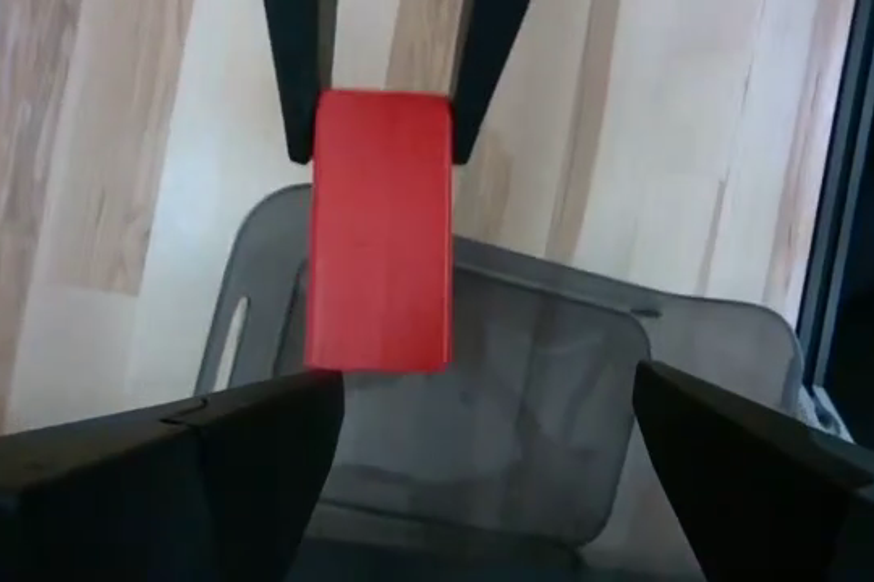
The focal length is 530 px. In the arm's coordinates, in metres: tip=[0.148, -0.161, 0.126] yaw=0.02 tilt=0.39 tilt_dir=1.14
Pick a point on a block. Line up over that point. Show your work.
Block: pixel (381, 227)
Spot straight below the gripper: (409, 337)
Error right in the picture ≈ -0.021 m
Error up in the picture ≈ 0.033 m
Picture right, in the arm's axes = (cos(yaw), sin(yaw)) = (cos(0.02), sin(0.02)) = (1.000, 0.020)
Picture up, in the arm's axes = (-sin(yaw), cos(yaw)) = (-0.020, 1.000)
Move = error right × picture right + error up × picture up = -0.021 × (1.000, 0.020) + 0.033 × (-0.020, 1.000) = (-0.022, 0.033) m
Target = tip + move = (0.148, -0.161) + (-0.022, 0.033) = (0.126, -0.128) m
Distance to move = √((-0.022)² + 0.033²) = 0.040 m
Lined up already (within 0.02 m)? 0.040 ≥ 0.02, so no
